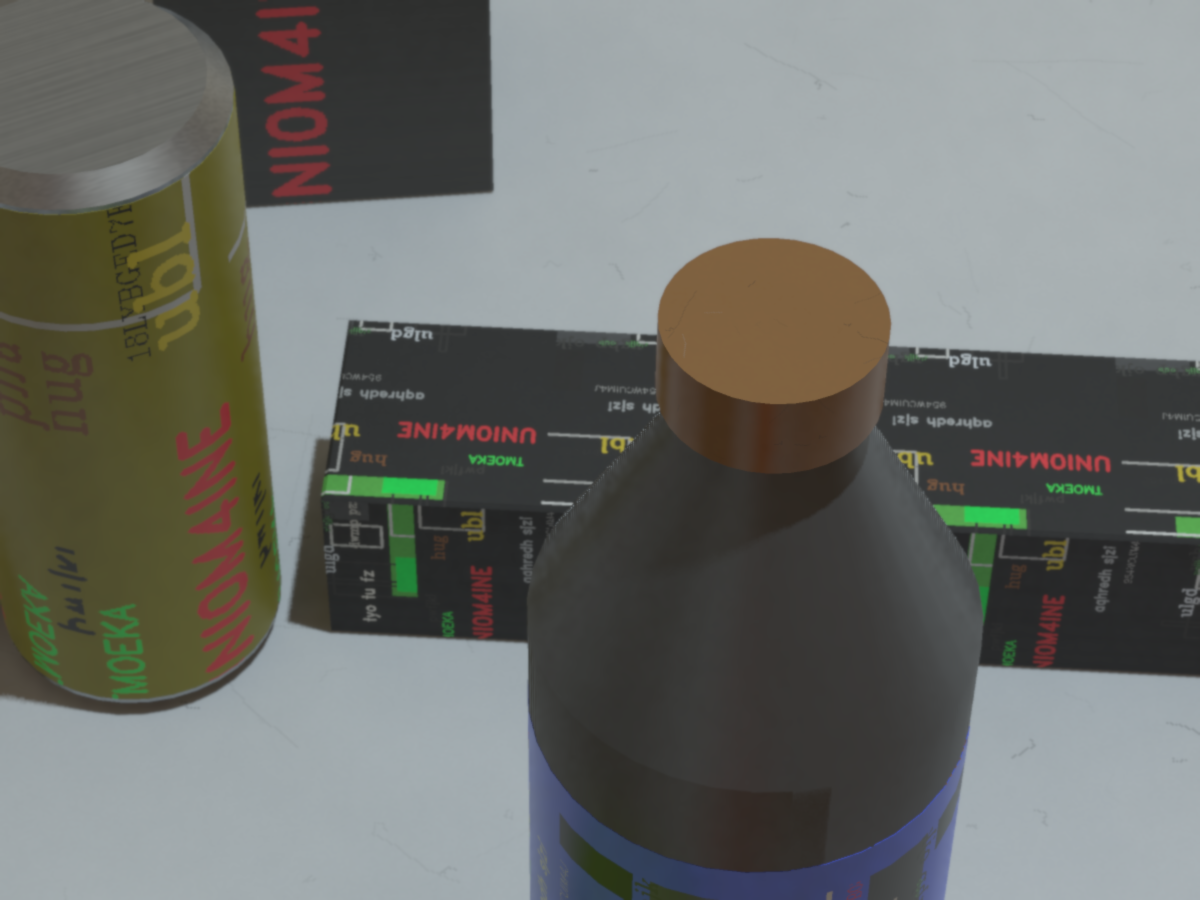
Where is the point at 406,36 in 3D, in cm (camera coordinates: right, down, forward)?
(-4.0, -8.5, 68.2)

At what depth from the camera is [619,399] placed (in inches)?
24.51

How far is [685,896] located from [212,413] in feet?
0.49

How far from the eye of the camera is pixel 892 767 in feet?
1.48

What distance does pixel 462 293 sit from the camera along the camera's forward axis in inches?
27.43

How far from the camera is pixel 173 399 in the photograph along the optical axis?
1.847ft

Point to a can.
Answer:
[128,357]

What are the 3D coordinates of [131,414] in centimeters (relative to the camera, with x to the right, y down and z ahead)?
(-7.9, -0.6, 56.1)

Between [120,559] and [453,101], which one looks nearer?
[120,559]

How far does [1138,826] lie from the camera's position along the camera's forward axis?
60.5 cm

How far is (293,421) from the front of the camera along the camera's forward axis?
671 millimetres

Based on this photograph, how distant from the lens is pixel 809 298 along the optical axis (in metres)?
0.43

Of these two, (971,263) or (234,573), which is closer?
(234,573)

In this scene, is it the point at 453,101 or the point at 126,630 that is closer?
the point at 126,630

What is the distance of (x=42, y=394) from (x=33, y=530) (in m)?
0.04

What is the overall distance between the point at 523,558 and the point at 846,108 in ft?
0.56

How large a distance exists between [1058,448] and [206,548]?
15.8 centimetres

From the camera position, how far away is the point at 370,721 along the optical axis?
24.41 inches
